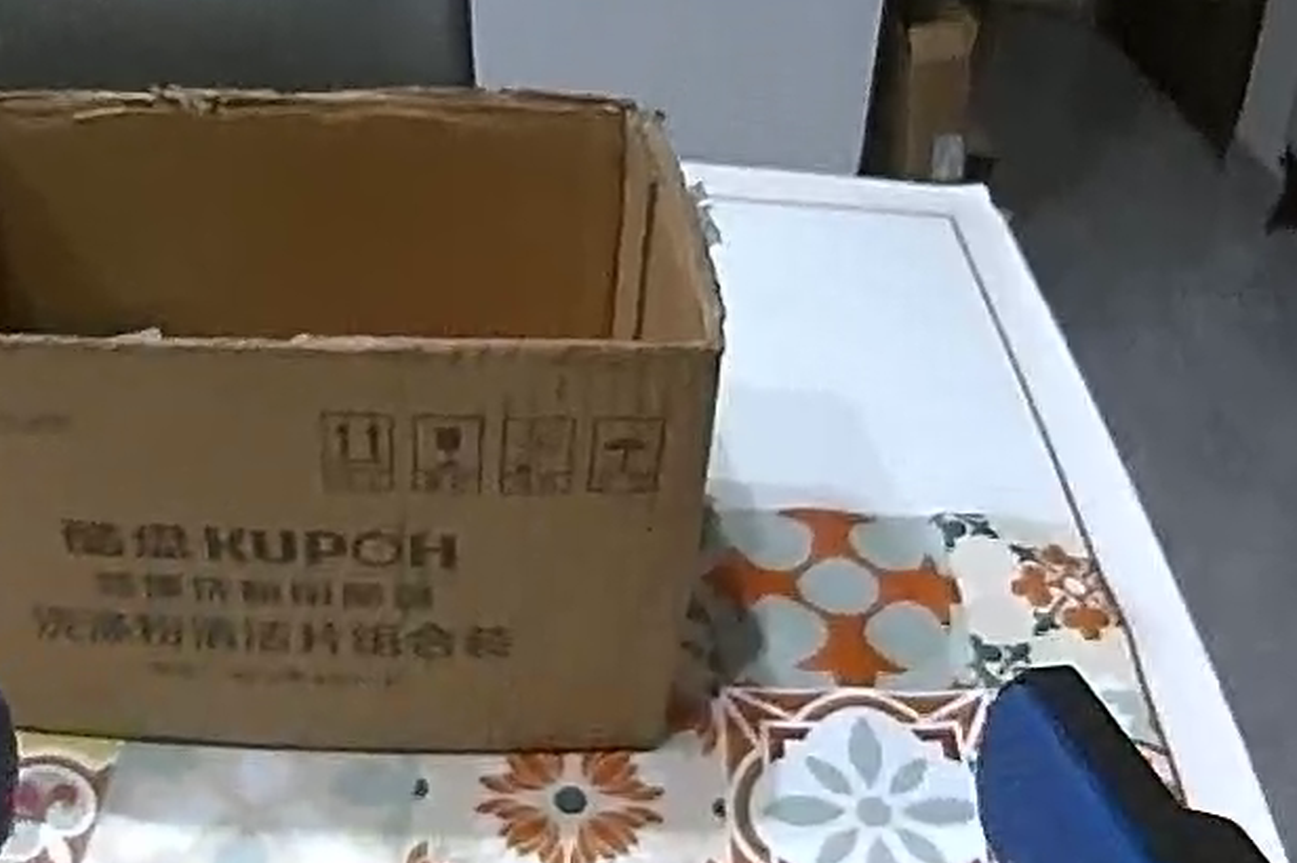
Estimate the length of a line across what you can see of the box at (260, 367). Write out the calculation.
Real span ~ 20.5 cm
Endpoints: (260, 95), (260, 741)
Span in the image = 741 - 95 = 646 px
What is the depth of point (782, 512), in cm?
48.1
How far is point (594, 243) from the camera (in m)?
0.447
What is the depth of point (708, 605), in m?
0.437
